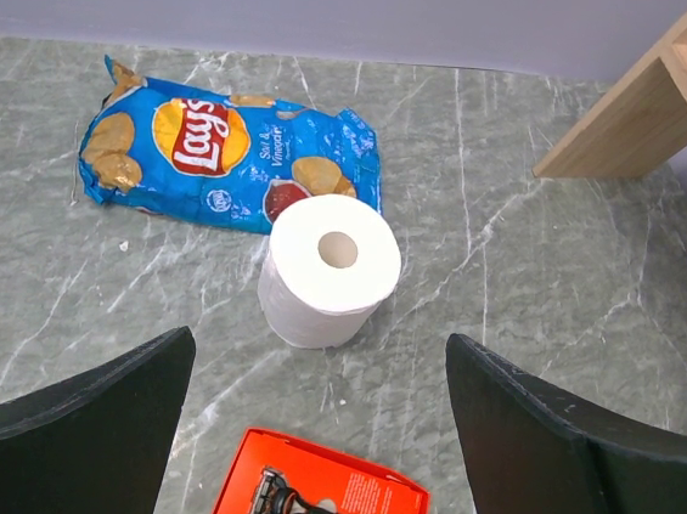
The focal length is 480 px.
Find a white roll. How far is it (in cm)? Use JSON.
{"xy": [331, 265], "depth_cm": 41.2}
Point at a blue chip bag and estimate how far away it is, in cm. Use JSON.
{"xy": [193, 154], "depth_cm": 47.2}
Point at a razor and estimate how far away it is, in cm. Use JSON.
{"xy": [277, 502], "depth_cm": 38.6}
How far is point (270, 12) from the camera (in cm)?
56.9
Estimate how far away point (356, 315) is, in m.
0.383
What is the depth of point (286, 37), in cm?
60.4
